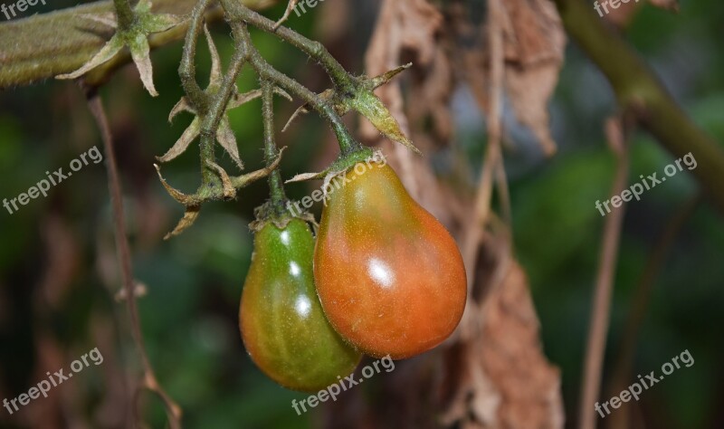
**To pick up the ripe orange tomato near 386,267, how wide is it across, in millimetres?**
32 millimetres.

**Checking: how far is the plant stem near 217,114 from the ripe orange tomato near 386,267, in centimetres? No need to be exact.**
5 centimetres.

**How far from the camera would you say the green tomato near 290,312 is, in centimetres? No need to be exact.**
33 centimetres.

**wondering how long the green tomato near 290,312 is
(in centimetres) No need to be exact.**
4 centimetres.

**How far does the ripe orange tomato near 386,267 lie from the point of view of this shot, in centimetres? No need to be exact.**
30 centimetres.

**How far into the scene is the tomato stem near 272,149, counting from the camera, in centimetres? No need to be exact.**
30 centimetres.

